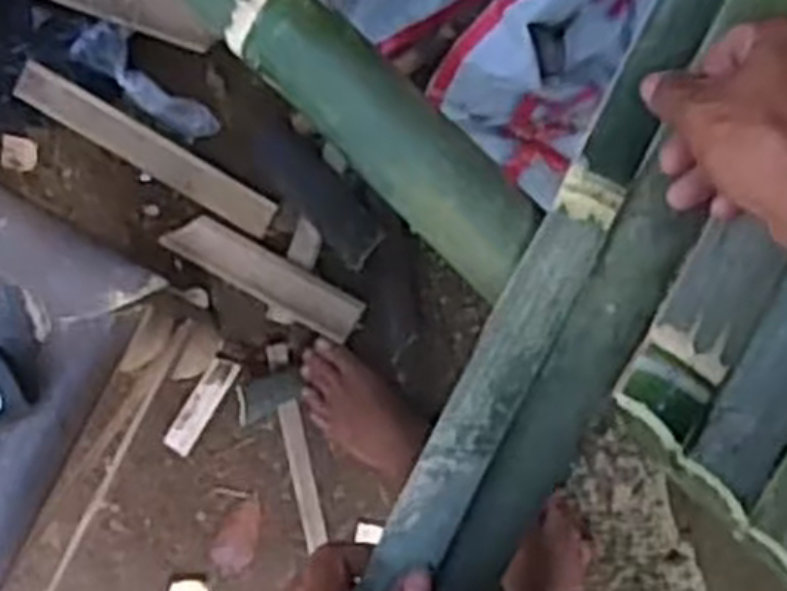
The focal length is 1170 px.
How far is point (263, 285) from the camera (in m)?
1.307
